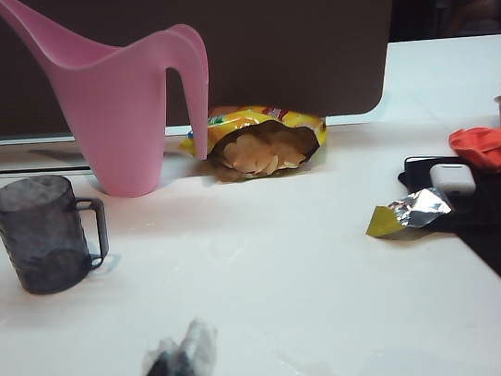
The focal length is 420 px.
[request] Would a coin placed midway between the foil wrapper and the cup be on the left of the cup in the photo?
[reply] no
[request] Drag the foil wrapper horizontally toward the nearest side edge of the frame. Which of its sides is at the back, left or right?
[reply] left
